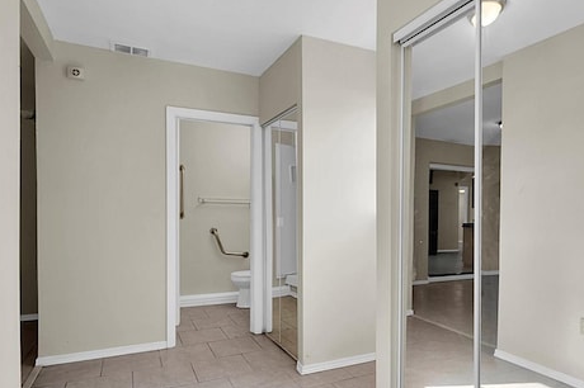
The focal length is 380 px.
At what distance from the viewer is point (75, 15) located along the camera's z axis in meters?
2.93

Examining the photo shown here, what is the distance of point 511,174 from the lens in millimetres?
1405

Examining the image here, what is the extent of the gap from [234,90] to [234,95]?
5 cm

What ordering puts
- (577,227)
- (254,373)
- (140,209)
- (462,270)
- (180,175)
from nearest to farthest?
(577,227) < (462,270) < (254,373) < (140,209) < (180,175)

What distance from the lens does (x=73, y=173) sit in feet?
11.0

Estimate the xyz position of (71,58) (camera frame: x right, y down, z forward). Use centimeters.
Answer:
(-185, -113, 340)

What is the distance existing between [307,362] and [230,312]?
206 centimetres

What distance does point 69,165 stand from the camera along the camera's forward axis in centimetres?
336

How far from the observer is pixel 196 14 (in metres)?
2.86

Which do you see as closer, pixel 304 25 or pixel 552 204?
pixel 552 204

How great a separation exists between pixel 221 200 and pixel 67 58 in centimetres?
252

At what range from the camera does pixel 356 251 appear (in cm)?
317

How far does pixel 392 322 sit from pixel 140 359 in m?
2.39

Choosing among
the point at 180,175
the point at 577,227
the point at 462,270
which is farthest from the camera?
the point at 180,175

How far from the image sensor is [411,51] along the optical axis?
198 centimetres

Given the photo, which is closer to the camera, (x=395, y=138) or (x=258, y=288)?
(x=395, y=138)

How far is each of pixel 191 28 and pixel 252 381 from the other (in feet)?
8.94

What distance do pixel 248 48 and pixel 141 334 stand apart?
107 inches

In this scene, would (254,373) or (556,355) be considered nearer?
(556,355)

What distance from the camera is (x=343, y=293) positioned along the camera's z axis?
3.10 metres

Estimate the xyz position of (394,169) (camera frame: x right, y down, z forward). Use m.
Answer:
(0.54, -0.13, 1.98)

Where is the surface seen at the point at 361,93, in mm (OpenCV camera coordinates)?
(587, -841, 3232)

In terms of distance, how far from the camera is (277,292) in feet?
12.0
